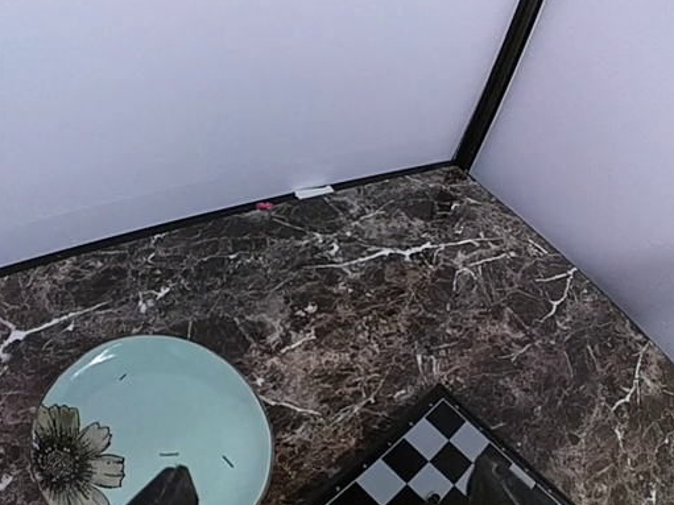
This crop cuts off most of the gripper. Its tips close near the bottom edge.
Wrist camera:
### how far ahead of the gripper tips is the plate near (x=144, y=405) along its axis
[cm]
About 20.2 centimetres along the axis.

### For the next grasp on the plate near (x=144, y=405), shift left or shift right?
Left, that's it.

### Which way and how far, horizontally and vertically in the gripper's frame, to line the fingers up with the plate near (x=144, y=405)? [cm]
Go 15.4 centimetres left and 17.5 centimetres down.

